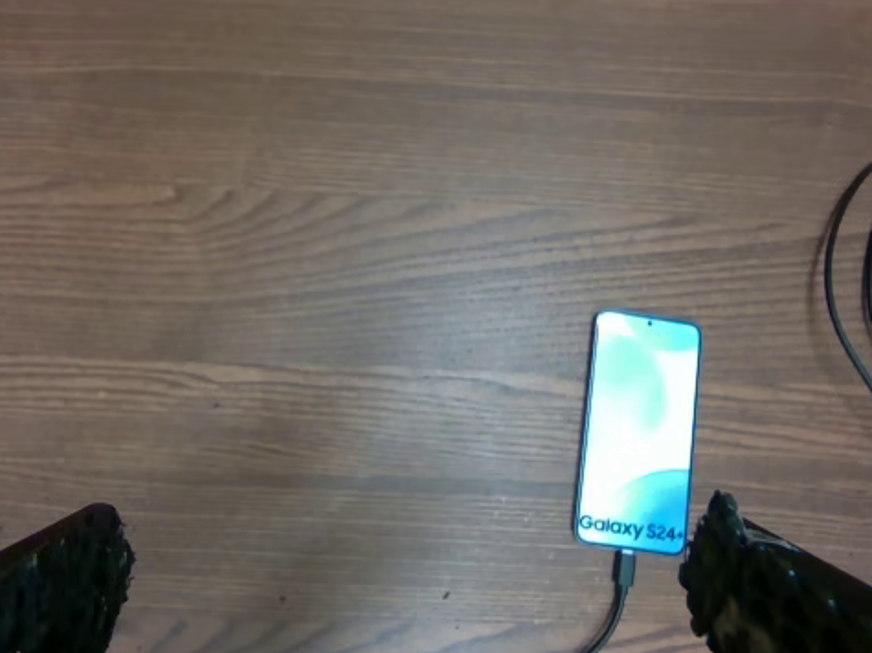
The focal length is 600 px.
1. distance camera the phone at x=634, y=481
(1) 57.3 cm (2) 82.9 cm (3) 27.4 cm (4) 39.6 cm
(4) 39.6 cm
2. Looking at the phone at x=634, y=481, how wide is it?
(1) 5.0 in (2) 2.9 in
(2) 2.9 in
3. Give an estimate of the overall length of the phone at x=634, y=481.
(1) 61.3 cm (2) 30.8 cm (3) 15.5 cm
(3) 15.5 cm
